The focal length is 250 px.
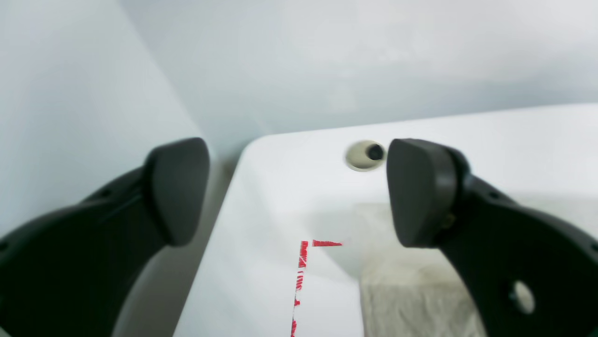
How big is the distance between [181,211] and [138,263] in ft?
0.068

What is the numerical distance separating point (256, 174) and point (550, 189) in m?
0.401

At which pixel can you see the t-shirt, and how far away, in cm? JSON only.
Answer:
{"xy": [411, 299], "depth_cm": 25.7}

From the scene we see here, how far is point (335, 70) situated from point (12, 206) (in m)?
0.508

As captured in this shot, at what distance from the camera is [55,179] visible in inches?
14.38

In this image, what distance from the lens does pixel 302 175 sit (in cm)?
41.5

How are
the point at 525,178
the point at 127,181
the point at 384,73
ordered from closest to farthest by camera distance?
the point at 127,181 < the point at 525,178 < the point at 384,73

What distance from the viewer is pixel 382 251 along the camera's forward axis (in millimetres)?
297

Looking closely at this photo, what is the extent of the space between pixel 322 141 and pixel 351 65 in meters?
0.139

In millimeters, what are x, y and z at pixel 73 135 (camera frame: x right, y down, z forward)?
(-347, -54, 377)

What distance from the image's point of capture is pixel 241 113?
0.550 meters

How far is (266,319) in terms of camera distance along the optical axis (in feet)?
0.921

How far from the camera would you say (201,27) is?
0.427m

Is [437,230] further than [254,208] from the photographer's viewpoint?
No

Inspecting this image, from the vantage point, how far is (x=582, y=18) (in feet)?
1.119

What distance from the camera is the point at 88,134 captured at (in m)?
0.398

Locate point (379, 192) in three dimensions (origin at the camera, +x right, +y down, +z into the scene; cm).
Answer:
(10.5, 2.9, 35.4)
